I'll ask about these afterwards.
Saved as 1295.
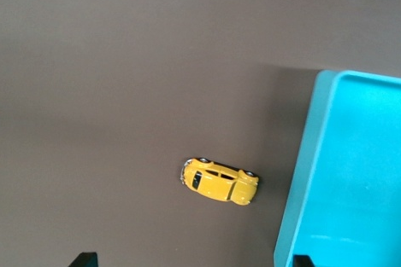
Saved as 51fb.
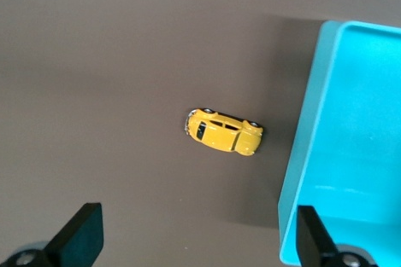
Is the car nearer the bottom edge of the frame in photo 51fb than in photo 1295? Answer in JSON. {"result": "no"}
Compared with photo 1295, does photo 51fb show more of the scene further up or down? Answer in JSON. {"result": "down"}
